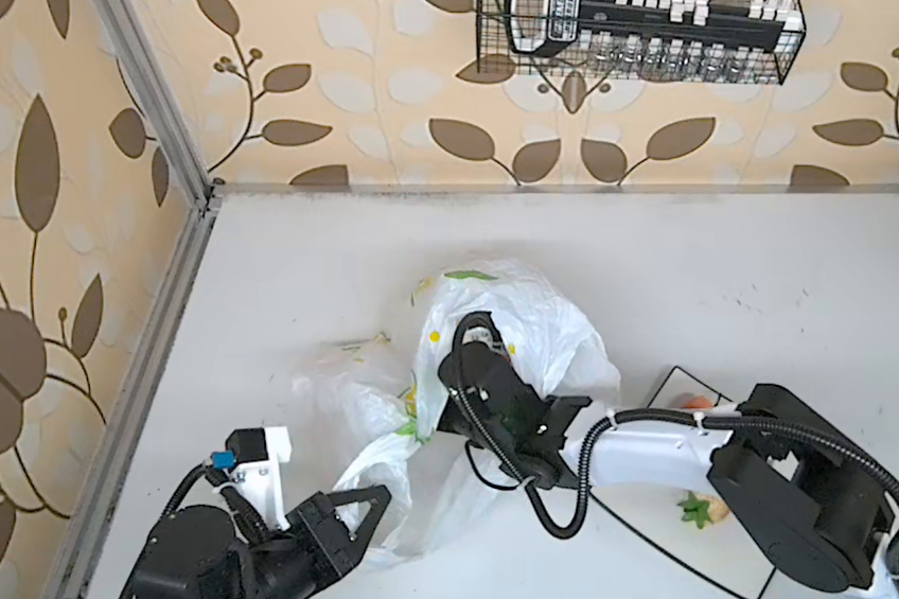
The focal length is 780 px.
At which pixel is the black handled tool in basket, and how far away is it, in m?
(548, 10), 0.859 m
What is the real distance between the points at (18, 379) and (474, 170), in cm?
67.1
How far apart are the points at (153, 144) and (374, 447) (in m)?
0.72
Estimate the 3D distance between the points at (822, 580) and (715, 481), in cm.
10.1
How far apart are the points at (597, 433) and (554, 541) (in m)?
0.10
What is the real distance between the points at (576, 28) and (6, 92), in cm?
61.8
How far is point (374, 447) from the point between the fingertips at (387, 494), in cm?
4.8
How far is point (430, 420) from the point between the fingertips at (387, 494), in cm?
8.7
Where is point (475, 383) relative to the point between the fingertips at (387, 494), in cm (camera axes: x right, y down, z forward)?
7.9, -9.9, 0.9
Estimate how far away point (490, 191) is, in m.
1.24
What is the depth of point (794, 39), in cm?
85.4
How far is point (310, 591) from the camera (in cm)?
61.4
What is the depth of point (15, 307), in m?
0.84
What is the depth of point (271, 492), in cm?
63.4
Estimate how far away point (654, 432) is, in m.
0.63
